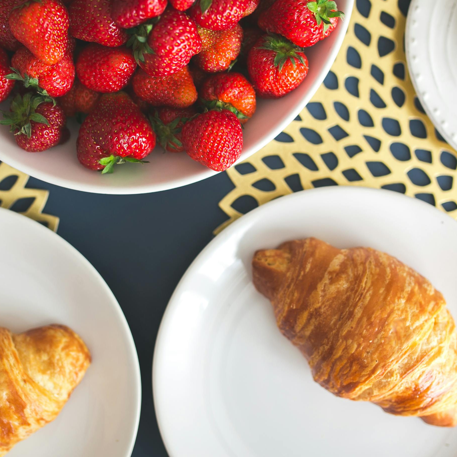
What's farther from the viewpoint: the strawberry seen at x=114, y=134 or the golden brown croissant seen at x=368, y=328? The golden brown croissant, I'd say.
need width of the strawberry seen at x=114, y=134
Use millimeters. Something like 35 millimeters.
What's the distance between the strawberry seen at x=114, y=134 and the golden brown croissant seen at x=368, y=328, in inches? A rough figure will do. That's roughly 7 inches.
